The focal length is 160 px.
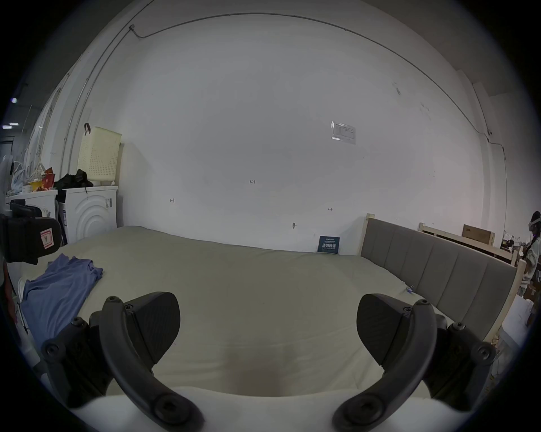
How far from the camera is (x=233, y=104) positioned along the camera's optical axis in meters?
1.031

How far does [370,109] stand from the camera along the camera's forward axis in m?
1.052

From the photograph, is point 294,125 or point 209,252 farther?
point 294,125

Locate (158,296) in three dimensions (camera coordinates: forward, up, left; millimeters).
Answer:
(65, -43, 60)

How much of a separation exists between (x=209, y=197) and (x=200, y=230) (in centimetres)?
26.3

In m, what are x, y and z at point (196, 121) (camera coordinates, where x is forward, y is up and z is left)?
(1.039, 0.757, 0.589)

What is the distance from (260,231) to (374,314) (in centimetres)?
111.2

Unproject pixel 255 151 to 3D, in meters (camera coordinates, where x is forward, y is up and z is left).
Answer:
(1.093, 0.471, 0.112)

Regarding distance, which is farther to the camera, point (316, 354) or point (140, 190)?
point (140, 190)

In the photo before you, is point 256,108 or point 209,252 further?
point 256,108

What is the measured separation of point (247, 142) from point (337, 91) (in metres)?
0.914

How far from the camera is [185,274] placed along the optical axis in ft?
1.979

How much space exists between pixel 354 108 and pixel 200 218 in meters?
1.572

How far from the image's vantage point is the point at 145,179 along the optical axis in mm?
1081

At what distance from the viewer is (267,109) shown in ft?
3.436

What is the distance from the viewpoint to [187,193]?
1113 mm

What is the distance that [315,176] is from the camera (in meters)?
1.131

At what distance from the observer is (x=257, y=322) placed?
41.7 cm

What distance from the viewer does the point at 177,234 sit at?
115.2 cm

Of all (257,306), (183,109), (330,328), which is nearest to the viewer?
(330,328)

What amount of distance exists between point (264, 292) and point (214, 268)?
28.3cm

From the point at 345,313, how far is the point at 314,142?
1104 mm

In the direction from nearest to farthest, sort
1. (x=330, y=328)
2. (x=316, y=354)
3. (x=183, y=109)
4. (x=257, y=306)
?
(x=316, y=354), (x=330, y=328), (x=257, y=306), (x=183, y=109)
